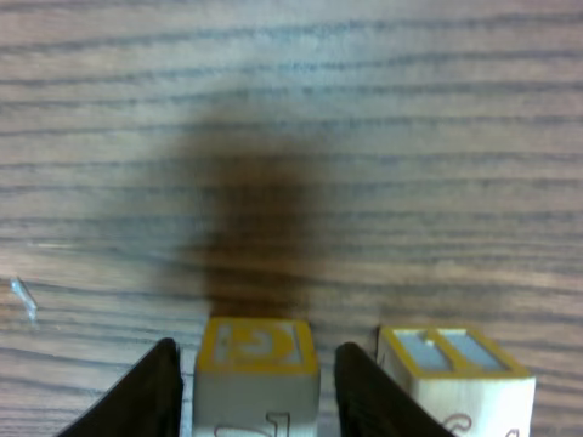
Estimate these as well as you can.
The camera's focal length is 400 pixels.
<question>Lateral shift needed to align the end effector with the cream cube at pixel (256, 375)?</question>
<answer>The lateral offset of the cream cube at pixel (256, 375) from the gripper fingertips is 0.2 centimetres left.</answer>
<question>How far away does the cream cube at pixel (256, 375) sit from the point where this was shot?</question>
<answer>The depth of the cream cube at pixel (256, 375) is 8.2 centimetres.</answer>
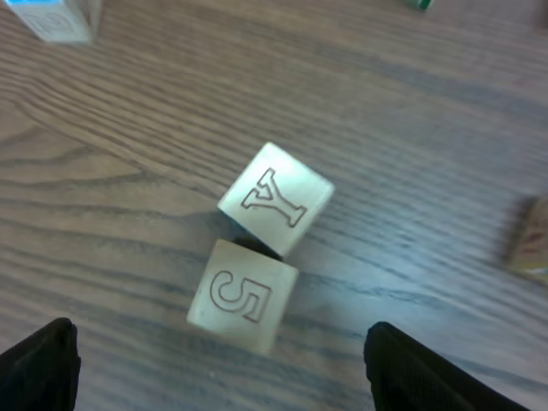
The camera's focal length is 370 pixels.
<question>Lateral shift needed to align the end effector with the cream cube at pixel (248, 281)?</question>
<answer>The lateral offset of the cream cube at pixel (248, 281) from the gripper fingertips is 0.6 centimetres right.</answer>
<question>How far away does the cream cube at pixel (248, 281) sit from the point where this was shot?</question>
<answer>The depth of the cream cube at pixel (248, 281) is 12.6 centimetres.</answer>
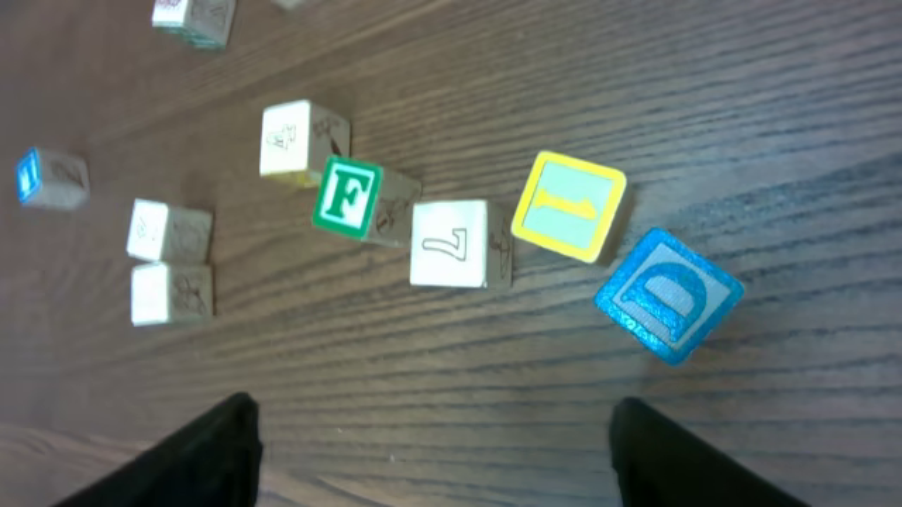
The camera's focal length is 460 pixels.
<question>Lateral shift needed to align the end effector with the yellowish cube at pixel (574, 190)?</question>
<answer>The lateral offset of the yellowish cube at pixel (574, 190) from the gripper fingertips is 4.0 centimetres right.</answer>
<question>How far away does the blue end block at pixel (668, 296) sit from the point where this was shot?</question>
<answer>The depth of the blue end block at pixel (668, 296) is 12.9 centimetres.</answer>
